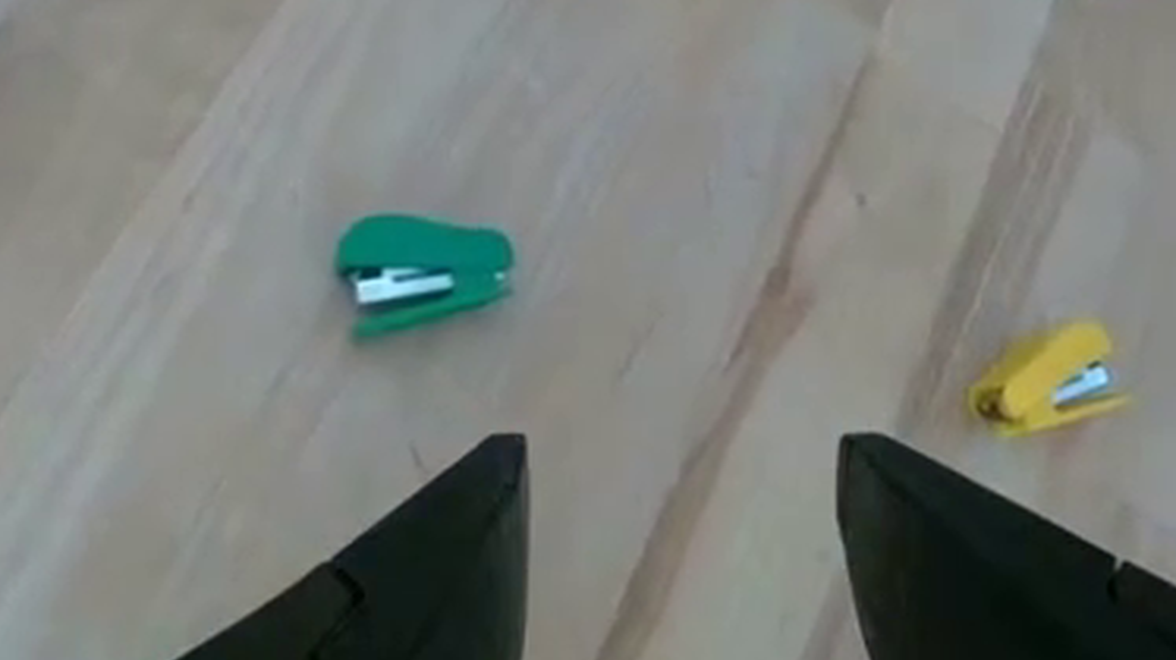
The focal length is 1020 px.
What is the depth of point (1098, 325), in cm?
26.8
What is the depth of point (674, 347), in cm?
25.4
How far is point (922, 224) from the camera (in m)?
0.280
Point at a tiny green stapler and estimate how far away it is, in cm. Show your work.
Position in the image: (422, 265)
Opposite edges: (350, 282), (508, 242)
Size in pixels = sqrt((508 - 350)^2 + (282 - 242)^2) = 163 px
Real size: about 3.6 cm
Distance = focal length * real size / size in pixels = 1020 * 3.6 / 163 = 22.5 cm
